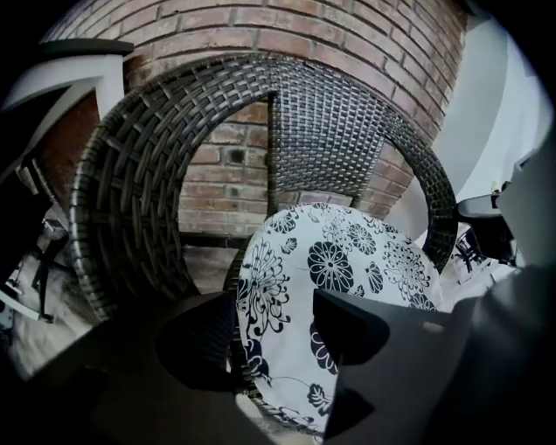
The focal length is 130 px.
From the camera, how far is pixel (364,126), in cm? 22.6 cm
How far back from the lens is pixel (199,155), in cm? 32.0 cm
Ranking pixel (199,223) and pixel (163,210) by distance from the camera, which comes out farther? pixel (199,223)
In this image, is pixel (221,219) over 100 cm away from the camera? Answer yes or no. no
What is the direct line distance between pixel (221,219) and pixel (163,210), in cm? 44.3 cm
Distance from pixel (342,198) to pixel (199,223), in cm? 58.6 cm
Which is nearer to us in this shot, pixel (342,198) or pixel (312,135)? pixel (312,135)
